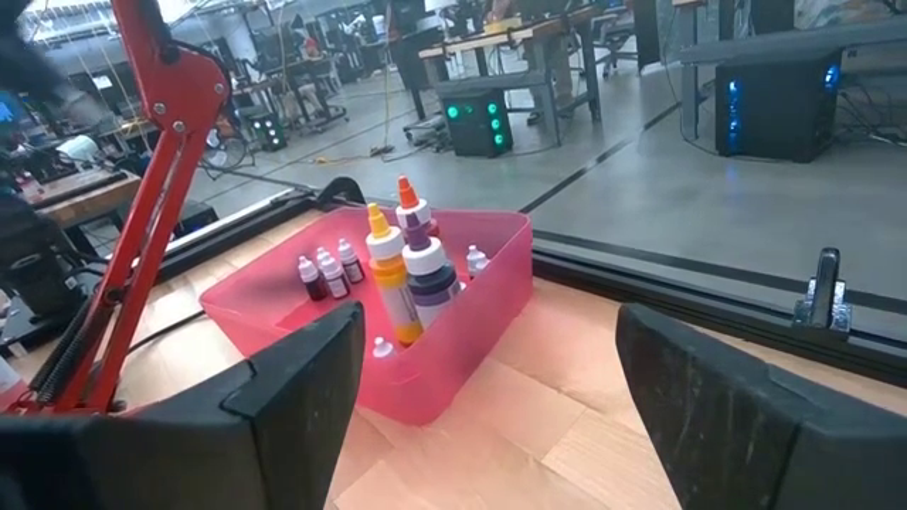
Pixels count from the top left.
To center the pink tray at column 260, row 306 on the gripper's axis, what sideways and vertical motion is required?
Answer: 20.2 cm to the left; 14.9 cm down
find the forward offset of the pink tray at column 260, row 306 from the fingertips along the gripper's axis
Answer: about 30.8 cm
